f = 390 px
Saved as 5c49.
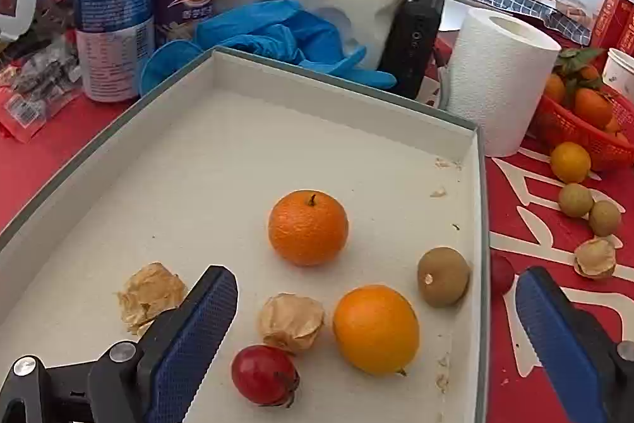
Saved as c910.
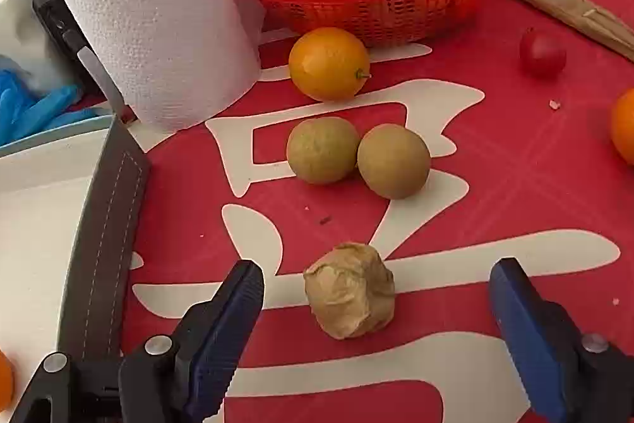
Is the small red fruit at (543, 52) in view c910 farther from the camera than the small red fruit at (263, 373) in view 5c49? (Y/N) Y
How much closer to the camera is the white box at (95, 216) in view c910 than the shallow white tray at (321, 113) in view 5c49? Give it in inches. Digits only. 6.4
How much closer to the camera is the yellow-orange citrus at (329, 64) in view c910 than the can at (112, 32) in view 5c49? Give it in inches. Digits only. 2.1
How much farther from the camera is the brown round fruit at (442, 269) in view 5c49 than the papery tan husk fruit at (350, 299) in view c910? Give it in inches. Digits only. 2.9
